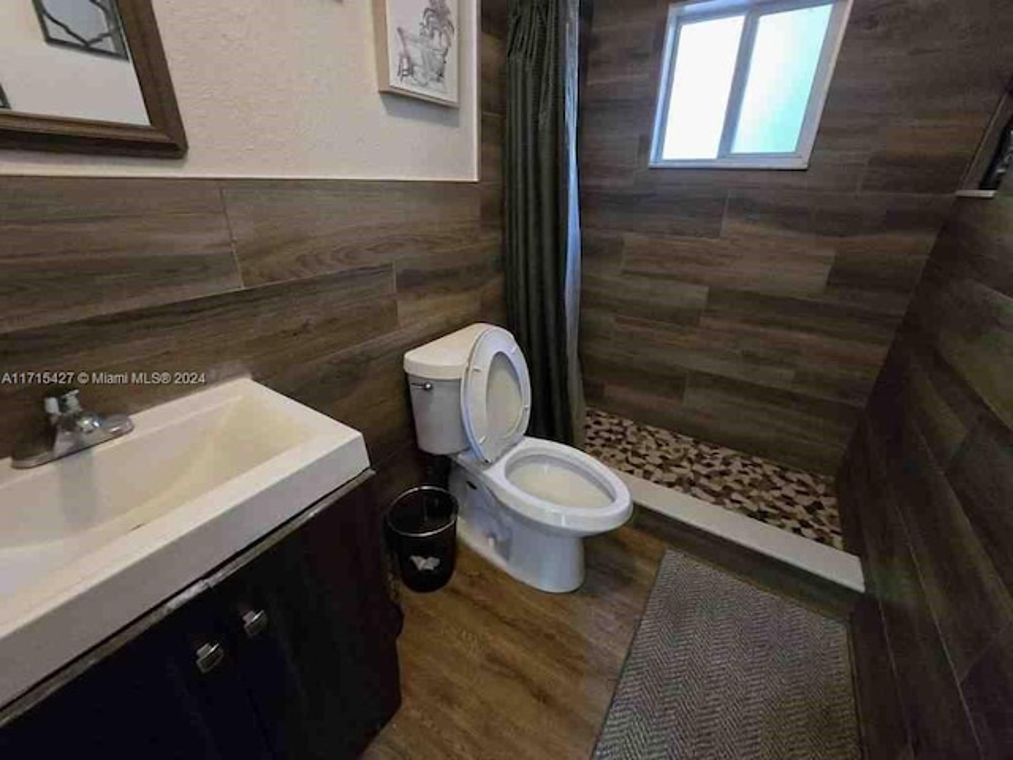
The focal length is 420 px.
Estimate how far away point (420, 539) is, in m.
1.47
